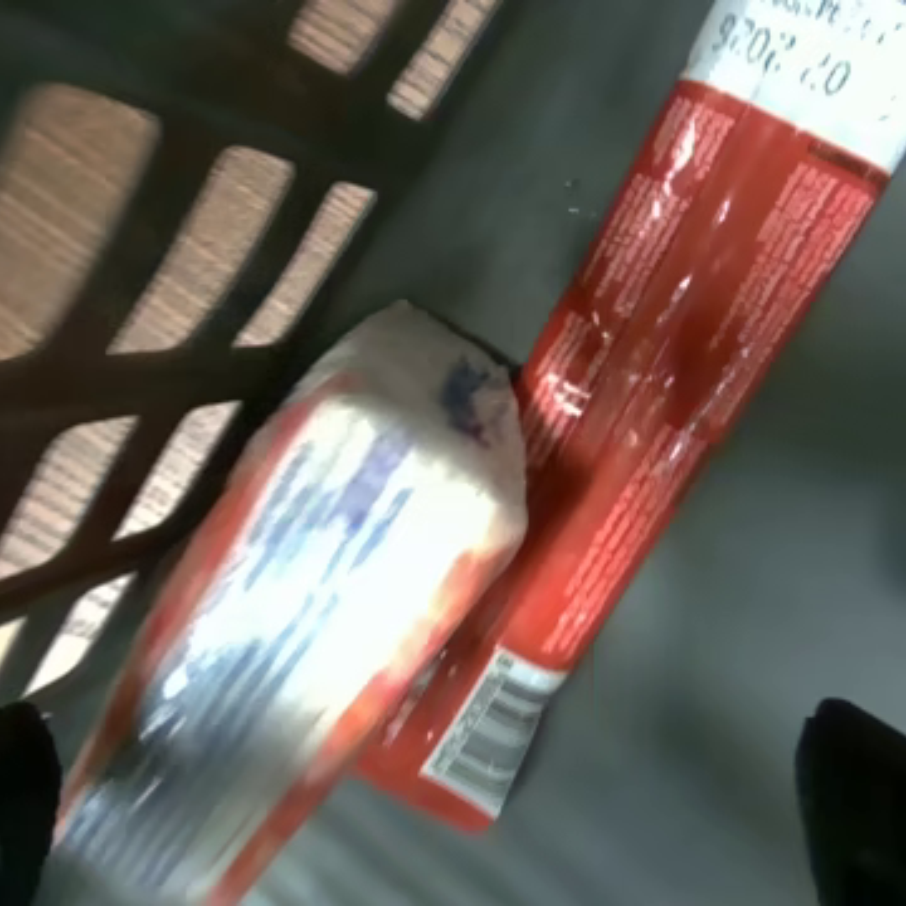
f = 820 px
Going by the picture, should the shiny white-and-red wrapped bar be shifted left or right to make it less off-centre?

right

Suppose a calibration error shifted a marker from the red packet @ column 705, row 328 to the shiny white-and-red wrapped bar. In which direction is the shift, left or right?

left

